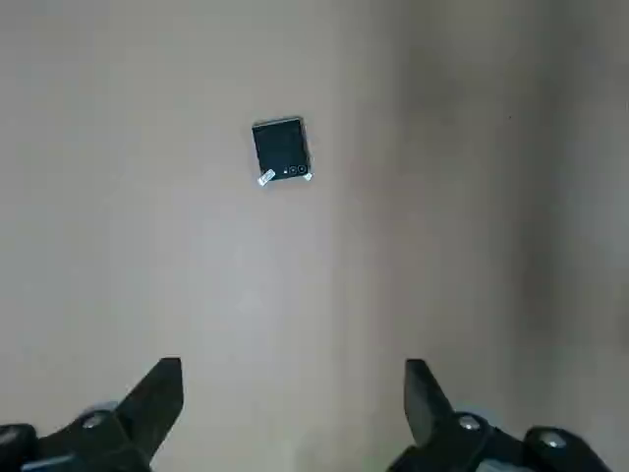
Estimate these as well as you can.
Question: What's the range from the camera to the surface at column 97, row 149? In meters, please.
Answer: Around 0.565 meters

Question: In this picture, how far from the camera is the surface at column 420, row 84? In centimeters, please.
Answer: Around 55.1 centimeters

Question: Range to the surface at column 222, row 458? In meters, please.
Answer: Around 0.652 meters

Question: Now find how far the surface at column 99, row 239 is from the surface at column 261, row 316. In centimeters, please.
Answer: Around 27.8 centimeters

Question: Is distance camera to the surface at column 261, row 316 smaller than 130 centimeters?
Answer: Yes

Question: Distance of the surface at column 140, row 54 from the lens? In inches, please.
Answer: Around 21.3 inches

